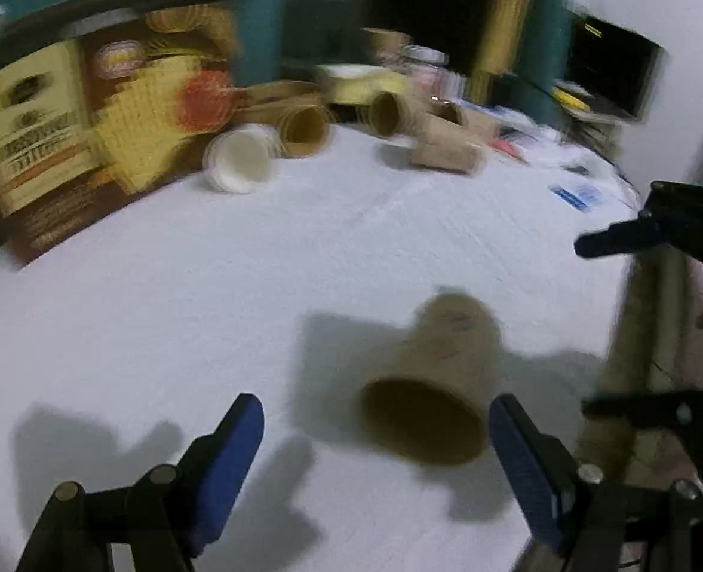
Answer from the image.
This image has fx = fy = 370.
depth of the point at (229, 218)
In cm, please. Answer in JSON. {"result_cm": 35.0}
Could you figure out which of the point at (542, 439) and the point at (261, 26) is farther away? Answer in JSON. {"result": "point at (261, 26)"}
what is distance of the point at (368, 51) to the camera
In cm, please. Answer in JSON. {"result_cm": 59.5}
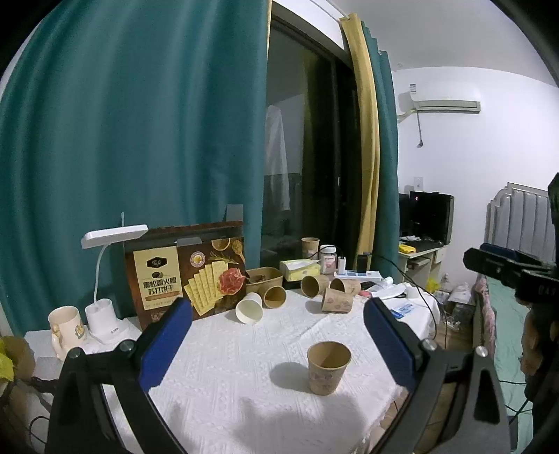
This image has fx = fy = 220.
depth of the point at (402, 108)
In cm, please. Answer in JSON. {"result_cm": 177.0}
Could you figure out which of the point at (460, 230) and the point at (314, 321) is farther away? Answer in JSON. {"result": "point at (460, 230)"}
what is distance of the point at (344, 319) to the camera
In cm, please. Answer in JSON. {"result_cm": 54.2}
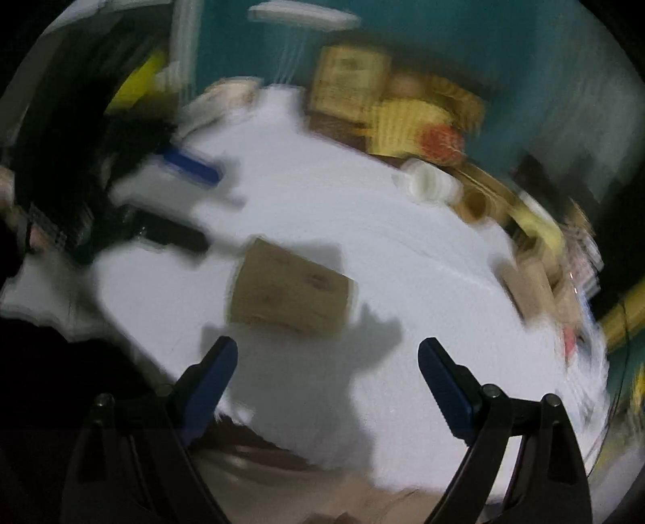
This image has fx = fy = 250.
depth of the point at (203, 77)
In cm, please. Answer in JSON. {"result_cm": 52.1}
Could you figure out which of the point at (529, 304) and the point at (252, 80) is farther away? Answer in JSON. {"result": "point at (252, 80)"}
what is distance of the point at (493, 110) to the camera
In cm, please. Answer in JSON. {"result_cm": 34.6}
